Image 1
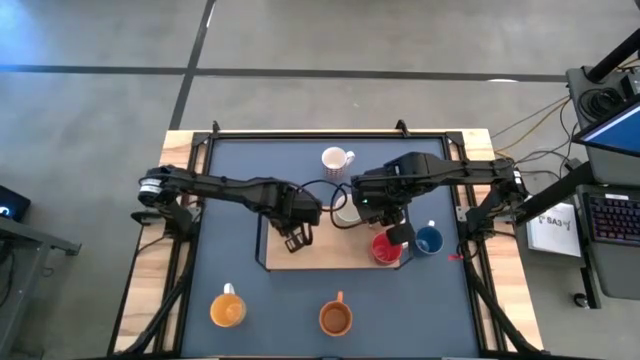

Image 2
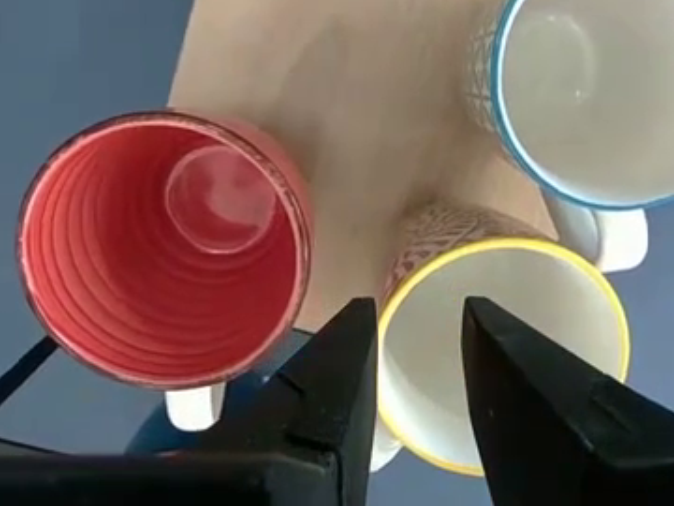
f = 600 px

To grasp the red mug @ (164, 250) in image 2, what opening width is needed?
8.5 centimeters.

